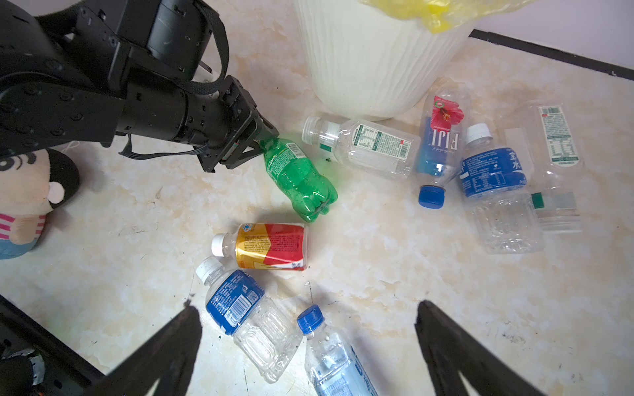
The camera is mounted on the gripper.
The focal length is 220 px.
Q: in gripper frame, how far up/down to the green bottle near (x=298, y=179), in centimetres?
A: Move the gripper 3.7 cm down.
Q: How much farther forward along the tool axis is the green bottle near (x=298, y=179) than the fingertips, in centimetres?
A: 21.1 cm from the fingertips.
